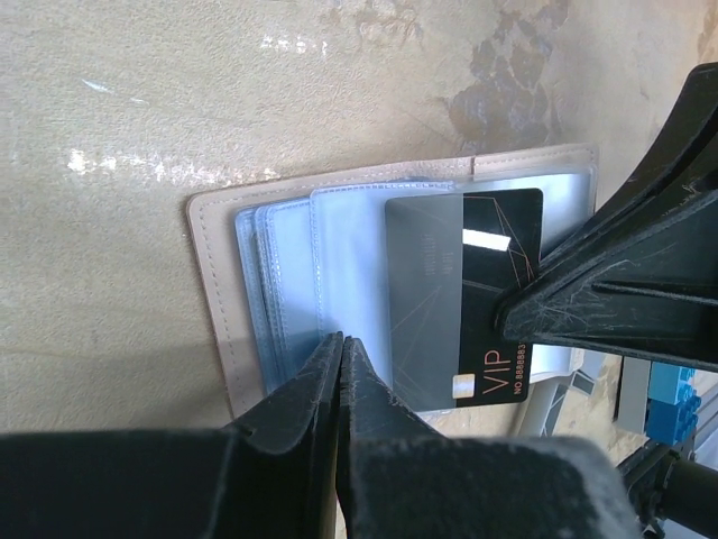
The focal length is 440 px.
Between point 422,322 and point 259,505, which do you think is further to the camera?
point 422,322

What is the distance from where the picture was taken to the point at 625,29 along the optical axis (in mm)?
282

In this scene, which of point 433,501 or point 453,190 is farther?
point 453,190

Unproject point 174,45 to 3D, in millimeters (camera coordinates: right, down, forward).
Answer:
(-53, -62, 119)

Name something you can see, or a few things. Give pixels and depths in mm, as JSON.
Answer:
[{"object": "black credit card", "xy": [481, 270], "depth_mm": 151}]

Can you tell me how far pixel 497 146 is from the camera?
21.3 cm

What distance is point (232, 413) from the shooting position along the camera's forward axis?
14.4cm

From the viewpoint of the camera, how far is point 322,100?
0.15 meters

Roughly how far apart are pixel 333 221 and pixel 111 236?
2.45 inches

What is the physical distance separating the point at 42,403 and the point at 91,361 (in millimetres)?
14

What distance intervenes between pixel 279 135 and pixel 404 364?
0.09m

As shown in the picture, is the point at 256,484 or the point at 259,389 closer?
the point at 256,484

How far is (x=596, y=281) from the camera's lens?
0.15m

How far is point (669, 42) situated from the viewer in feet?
1.08

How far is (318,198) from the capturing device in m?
0.13

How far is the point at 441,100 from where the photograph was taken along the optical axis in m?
0.18

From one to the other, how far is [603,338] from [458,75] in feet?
0.40

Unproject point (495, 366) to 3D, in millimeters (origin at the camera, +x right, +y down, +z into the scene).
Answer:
(48, 35, 163)
